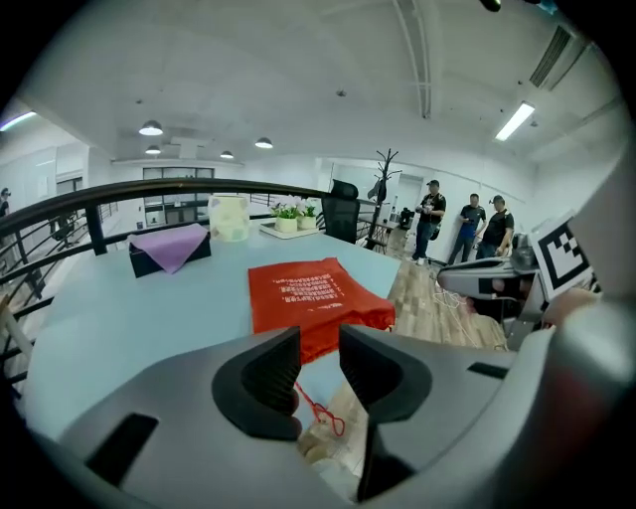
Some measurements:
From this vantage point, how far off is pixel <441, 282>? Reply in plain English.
0.6 feet or so.
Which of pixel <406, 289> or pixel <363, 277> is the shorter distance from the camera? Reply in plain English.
Pixel <363, 277> is the nearer one.
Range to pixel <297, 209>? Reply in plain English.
Looks like 2.4 feet.
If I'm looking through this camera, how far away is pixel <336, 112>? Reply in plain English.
Roughly 10.5 feet from the viewpoint.
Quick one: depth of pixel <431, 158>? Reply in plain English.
It's 8.5 feet away.
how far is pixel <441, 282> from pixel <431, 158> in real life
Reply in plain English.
That's roughly 13.2 feet.
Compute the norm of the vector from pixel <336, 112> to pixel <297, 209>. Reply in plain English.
~14.4 feet
